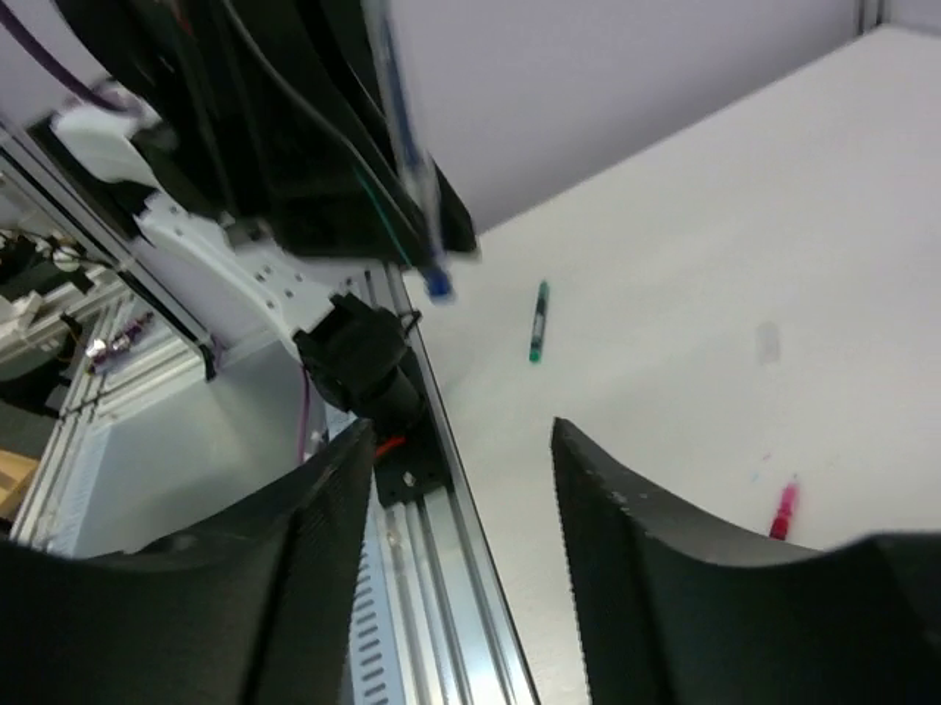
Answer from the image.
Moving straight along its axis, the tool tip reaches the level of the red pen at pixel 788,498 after 9.5 centimetres.
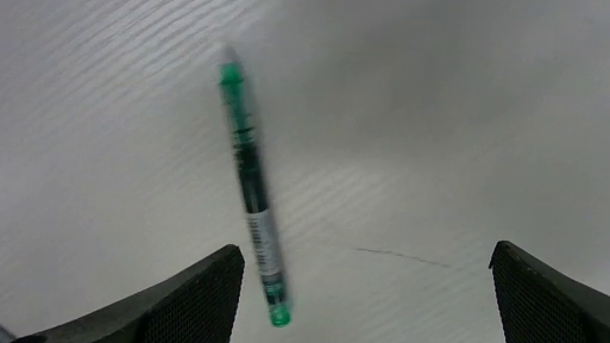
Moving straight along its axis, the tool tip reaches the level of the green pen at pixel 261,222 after 3.2 centimetres.
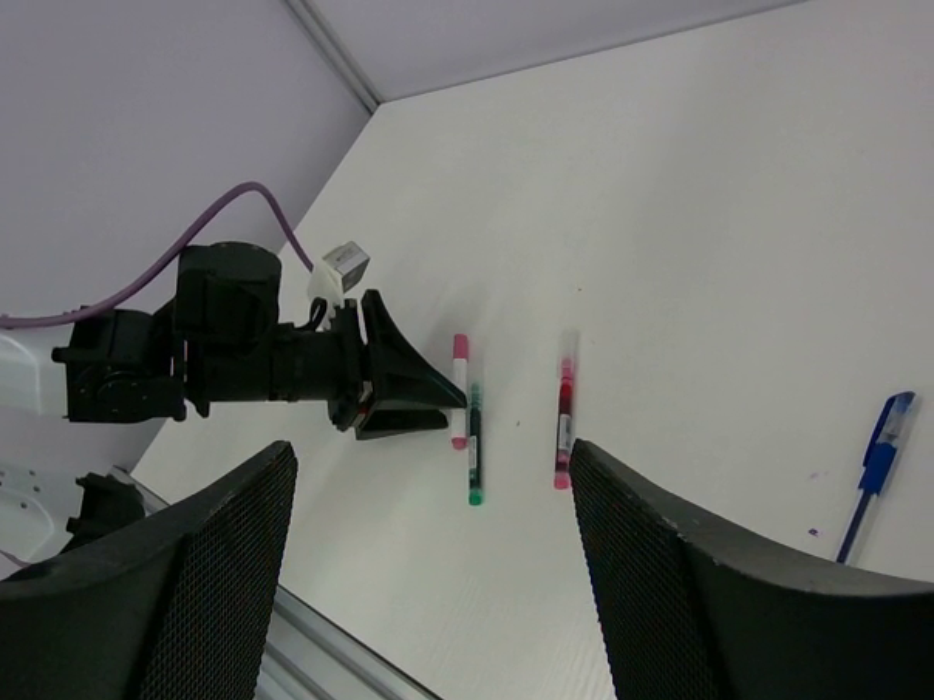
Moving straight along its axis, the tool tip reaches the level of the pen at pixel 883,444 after 10.6 centimetres.
